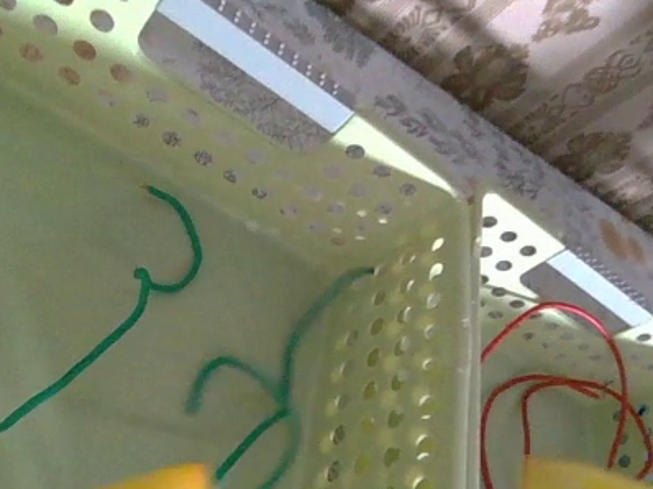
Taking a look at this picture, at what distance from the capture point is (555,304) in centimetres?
34.0

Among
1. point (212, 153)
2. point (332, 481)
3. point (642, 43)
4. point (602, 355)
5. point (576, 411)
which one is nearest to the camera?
point (332, 481)

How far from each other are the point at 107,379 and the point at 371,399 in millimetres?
99

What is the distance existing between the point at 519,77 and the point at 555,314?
8.47 inches

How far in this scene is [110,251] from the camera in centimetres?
24.8

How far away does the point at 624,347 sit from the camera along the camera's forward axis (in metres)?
0.36

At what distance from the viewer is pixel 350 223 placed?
0.951 ft

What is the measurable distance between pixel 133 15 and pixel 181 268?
0.10 meters

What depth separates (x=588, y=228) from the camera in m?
0.53

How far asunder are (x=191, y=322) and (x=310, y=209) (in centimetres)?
7.3

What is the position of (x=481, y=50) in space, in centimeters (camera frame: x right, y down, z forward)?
(11.3, -14.1, 46.3)

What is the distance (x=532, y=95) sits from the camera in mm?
498

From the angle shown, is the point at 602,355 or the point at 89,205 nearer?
the point at 89,205

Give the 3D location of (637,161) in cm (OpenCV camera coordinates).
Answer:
(27.7, -7.4, 55.8)

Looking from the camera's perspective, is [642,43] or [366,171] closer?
[366,171]

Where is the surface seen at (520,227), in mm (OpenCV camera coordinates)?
(93, -8, 303)

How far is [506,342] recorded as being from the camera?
37.0cm

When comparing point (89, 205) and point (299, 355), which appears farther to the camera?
point (299, 355)

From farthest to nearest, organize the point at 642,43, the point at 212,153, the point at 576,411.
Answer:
the point at 642,43 > the point at 576,411 > the point at 212,153

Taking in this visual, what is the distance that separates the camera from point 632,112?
509 millimetres

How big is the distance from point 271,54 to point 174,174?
75 mm

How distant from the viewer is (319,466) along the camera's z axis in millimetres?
254

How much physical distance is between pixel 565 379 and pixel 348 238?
18.5 cm
